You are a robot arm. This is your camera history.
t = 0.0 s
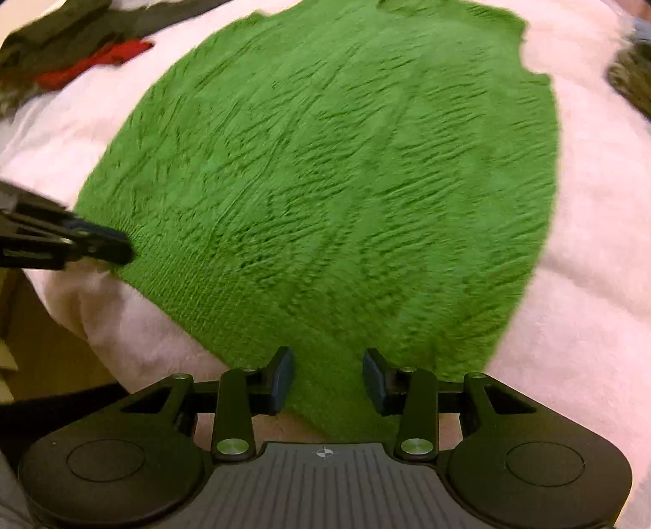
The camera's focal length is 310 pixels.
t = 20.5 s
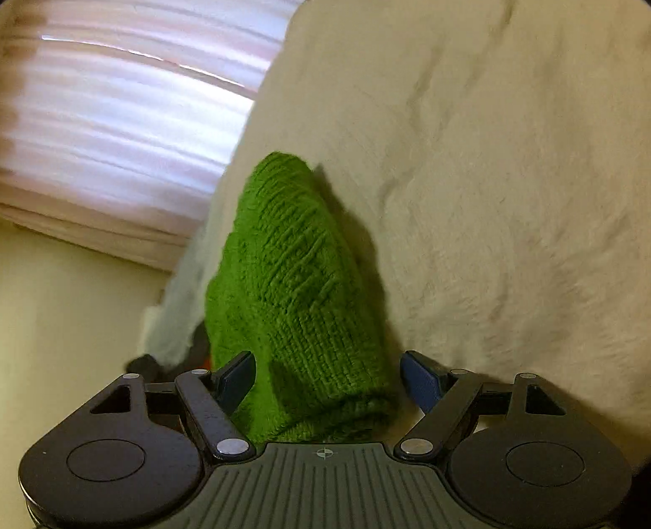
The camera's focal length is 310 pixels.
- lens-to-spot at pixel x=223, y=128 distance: 1666 millimetres
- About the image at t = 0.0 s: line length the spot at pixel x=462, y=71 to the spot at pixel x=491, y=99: 47 millimetres
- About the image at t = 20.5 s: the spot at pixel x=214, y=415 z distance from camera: 70 millimetres
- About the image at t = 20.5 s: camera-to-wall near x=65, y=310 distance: 1494 millimetres
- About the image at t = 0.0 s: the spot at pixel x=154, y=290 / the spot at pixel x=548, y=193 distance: 301 millimetres
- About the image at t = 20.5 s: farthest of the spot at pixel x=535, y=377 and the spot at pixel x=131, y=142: the spot at pixel x=131, y=142
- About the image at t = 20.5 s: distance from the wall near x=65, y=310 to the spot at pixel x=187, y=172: 1215 millimetres
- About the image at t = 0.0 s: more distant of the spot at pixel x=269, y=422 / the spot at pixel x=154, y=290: the spot at pixel x=154, y=290
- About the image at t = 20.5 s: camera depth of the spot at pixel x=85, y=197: 1630 millimetres
